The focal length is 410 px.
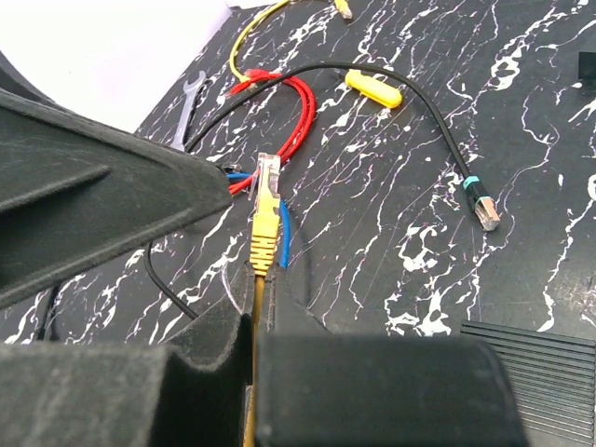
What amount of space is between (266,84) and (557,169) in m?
0.35

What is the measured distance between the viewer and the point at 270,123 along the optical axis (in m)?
0.51

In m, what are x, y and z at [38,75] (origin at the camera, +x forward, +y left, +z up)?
(0.616, 0.407, 0.232)

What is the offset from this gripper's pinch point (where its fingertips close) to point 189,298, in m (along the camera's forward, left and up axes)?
(0.257, 0.097, -0.057)

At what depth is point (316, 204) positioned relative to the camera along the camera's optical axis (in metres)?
0.40

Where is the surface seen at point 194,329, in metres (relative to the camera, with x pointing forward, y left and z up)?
(0.086, 0.022, -0.023)

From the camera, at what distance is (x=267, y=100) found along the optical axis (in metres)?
0.55

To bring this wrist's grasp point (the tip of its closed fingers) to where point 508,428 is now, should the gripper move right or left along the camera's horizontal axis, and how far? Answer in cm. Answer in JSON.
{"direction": "right", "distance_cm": 2.8}

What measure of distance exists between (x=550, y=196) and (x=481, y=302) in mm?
92

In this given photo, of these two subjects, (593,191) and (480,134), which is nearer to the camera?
(593,191)

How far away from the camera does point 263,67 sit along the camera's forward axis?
603 mm

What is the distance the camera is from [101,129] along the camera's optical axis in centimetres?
11.0

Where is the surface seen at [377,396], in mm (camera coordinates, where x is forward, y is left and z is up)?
(30, -6, -13)

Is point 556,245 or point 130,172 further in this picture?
point 556,245

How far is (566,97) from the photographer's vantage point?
32.9cm

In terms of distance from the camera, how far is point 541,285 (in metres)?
0.26

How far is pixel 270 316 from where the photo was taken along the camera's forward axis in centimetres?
9.5

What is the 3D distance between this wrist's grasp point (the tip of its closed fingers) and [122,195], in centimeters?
5.8

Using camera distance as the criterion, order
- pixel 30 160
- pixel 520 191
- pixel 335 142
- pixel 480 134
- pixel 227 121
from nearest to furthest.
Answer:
pixel 30 160, pixel 520 191, pixel 480 134, pixel 335 142, pixel 227 121

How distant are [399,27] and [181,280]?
1.294ft

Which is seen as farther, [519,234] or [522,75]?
[522,75]

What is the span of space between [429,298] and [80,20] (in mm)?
685

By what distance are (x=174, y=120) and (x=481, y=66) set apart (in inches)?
17.88

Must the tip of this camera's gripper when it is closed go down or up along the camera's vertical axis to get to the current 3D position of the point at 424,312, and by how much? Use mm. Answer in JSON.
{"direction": "down", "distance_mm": 43}

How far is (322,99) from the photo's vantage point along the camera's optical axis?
486mm

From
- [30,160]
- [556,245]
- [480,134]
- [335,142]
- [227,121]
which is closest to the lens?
[30,160]

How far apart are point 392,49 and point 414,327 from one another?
1.105 ft
